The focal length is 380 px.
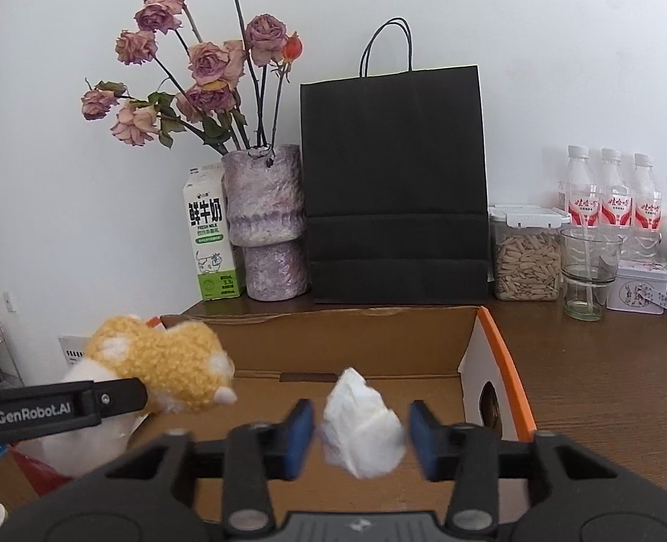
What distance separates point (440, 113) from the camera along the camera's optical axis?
0.453 metres

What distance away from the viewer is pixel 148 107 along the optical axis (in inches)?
18.70

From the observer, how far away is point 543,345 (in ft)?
1.199

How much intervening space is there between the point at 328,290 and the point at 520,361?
0.983 ft

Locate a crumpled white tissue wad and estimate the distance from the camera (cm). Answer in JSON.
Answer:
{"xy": [361, 429], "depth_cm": 12.1}

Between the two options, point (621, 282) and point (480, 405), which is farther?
point (621, 282)

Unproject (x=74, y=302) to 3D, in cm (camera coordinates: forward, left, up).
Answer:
(94.4, 77.5, -6.8)

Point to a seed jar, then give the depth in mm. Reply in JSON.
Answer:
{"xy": [528, 255], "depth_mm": 468}

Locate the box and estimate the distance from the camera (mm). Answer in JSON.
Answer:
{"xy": [504, 358], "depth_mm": 220}

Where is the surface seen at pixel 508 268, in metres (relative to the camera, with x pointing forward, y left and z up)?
(0.482, -0.237, 0.007)

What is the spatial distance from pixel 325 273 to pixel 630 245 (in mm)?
482

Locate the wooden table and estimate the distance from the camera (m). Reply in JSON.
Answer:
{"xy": [617, 383], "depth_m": 0.273}

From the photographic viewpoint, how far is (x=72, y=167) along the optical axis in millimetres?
808

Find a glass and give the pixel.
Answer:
(589, 271)

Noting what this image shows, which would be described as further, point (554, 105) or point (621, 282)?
point (554, 105)

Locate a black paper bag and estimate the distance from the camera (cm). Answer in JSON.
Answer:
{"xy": [397, 183], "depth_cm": 49.9}

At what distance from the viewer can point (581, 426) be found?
233mm

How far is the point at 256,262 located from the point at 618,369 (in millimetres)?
514

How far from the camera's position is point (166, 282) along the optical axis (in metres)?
0.803

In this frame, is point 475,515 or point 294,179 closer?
point 475,515

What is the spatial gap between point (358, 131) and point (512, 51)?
291mm

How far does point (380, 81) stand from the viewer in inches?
18.86

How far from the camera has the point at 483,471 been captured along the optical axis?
0.215 feet
